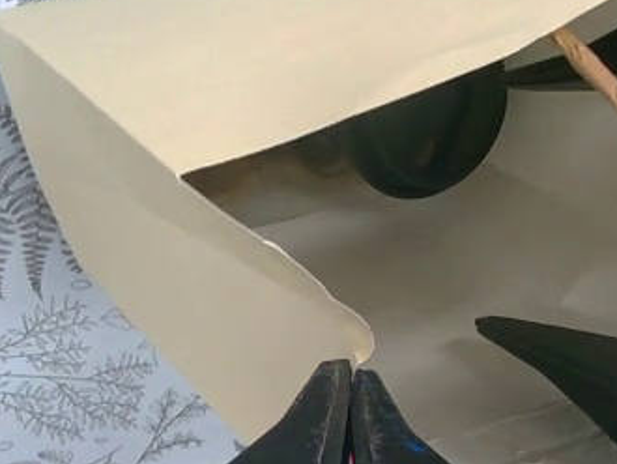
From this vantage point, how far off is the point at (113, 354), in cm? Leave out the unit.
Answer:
39.3
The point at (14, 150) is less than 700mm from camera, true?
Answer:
yes
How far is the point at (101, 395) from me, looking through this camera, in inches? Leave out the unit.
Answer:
15.4
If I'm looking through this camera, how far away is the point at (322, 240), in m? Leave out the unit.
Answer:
0.384
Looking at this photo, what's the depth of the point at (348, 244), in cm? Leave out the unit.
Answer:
38.3
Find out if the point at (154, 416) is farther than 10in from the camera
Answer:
yes
